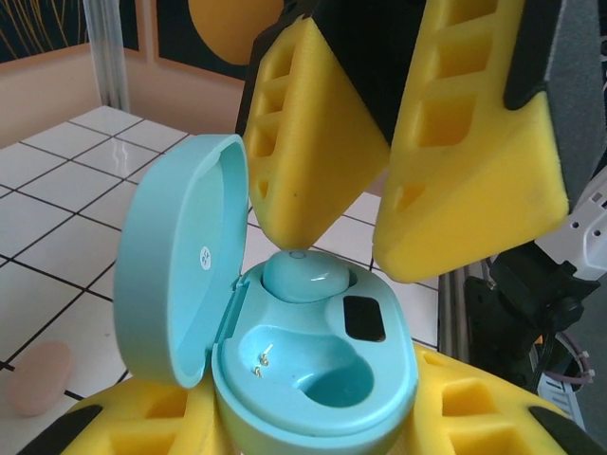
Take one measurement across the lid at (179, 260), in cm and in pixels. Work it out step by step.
True size ≈ 4.5 cm
Edge pixels: (155, 381), (204, 135)
Size in pixels = √((204 - 155)² + (381 - 135)²) = 251 px
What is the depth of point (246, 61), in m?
0.68
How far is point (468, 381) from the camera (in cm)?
6.9
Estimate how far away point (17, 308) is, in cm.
38.3
